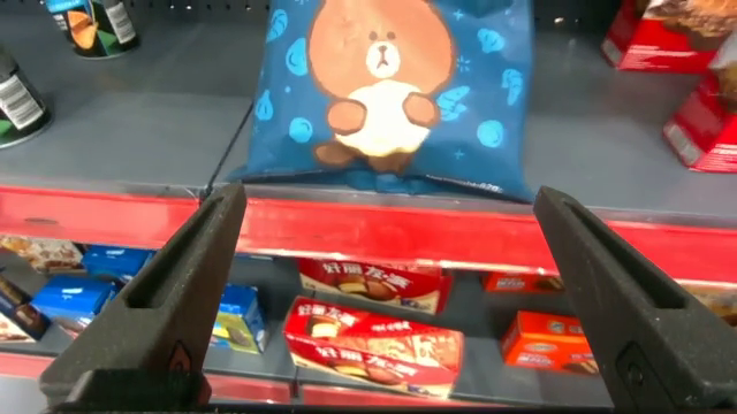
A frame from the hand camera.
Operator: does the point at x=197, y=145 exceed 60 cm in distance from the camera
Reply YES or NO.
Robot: NO.
